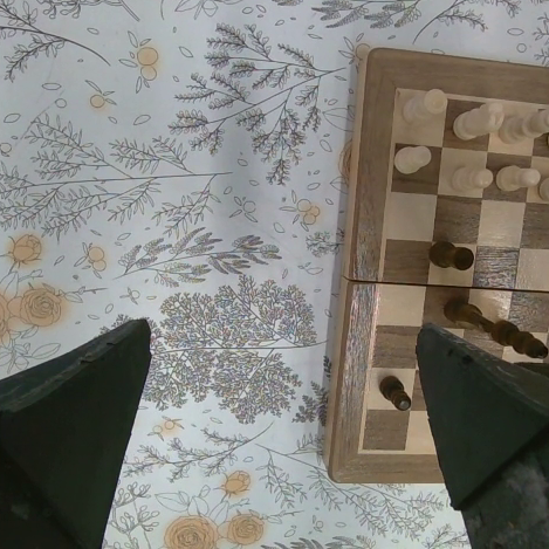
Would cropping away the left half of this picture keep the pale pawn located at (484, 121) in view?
Yes
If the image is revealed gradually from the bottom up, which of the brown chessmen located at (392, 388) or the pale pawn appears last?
The pale pawn
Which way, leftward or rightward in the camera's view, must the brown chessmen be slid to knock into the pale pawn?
Rightward
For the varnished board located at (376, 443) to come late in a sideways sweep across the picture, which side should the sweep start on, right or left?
Left
